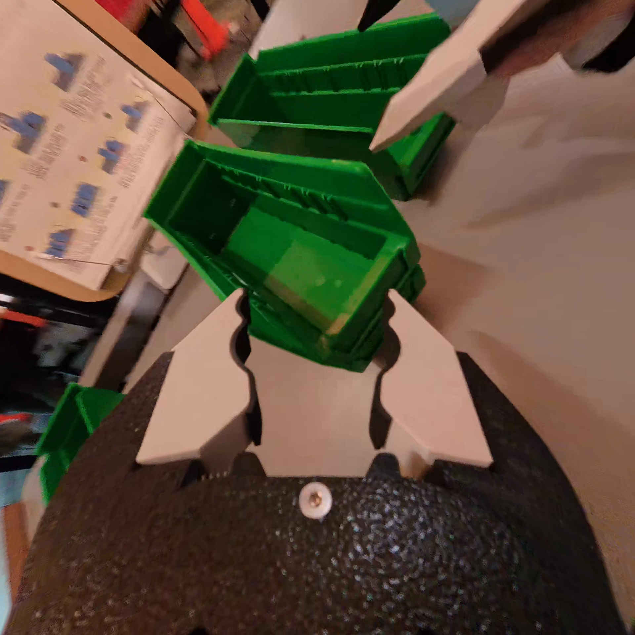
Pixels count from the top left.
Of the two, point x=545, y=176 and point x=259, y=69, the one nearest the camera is point x=545, y=176.
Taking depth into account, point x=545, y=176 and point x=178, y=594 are 327 mm apart.
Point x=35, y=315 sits 1314 mm from the camera.
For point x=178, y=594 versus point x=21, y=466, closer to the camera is point x=178, y=594.
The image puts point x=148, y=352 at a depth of 465 mm.
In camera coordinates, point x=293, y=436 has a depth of 278 mm.
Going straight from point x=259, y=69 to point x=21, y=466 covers 2671 mm.
